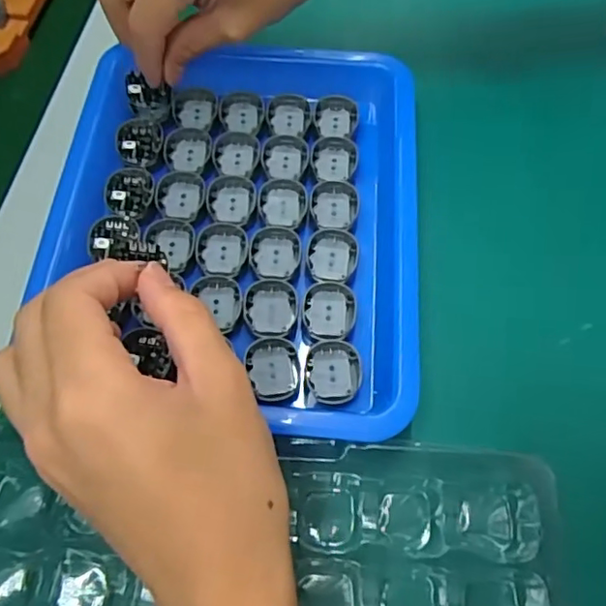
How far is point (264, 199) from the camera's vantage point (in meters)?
0.299

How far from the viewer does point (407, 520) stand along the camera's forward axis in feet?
0.812

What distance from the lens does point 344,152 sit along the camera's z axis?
1.026 feet

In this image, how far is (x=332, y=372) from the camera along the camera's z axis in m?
0.260

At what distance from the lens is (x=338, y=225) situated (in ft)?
0.962

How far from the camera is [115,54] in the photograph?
1.039 ft

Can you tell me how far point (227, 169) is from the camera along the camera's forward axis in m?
0.308

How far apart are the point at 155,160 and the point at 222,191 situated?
4.2 cm

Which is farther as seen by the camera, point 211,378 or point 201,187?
point 201,187

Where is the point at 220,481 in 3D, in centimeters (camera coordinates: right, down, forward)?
(-2.4, 5.2, 16.9)

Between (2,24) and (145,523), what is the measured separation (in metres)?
0.338

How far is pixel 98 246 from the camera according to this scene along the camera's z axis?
28.0 centimetres

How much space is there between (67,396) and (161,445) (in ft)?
0.095

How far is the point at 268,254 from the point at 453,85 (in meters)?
0.179

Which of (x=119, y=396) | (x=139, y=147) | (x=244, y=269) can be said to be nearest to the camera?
(x=119, y=396)

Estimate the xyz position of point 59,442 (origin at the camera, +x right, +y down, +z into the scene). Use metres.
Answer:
(-0.069, 0.040, 0.163)

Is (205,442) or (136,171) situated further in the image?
(136,171)

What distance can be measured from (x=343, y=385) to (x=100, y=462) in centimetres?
12.2

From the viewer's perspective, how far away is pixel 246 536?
168 millimetres

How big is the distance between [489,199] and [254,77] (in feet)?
0.506

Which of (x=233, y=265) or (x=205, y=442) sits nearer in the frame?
(x=205, y=442)

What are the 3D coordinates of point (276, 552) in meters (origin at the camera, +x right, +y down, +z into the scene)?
(-0.008, 0.074, 0.171)

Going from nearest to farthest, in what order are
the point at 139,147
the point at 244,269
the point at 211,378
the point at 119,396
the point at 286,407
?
the point at 119,396 < the point at 211,378 < the point at 286,407 < the point at 244,269 < the point at 139,147
